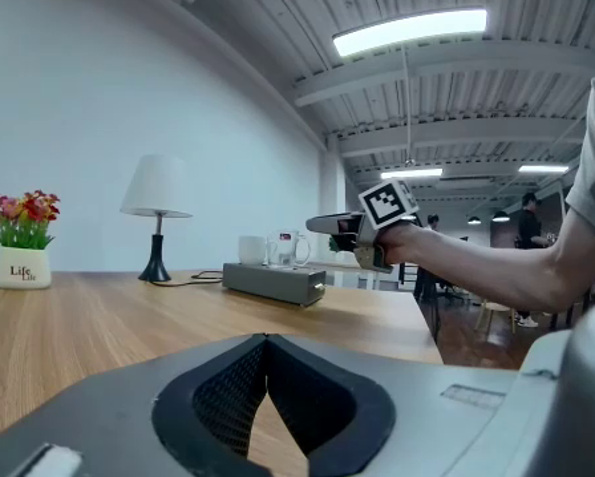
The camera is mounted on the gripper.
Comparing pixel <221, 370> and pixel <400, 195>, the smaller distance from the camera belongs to pixel <221, 370>.
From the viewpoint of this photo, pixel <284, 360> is 8.7 centimeters away.
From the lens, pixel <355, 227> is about 36.9 centimeters away.
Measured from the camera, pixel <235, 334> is 23.8 centimeters away.
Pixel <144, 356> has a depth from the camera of 14.4 centimeters.
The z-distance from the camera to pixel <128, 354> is 14.0 centimeters.
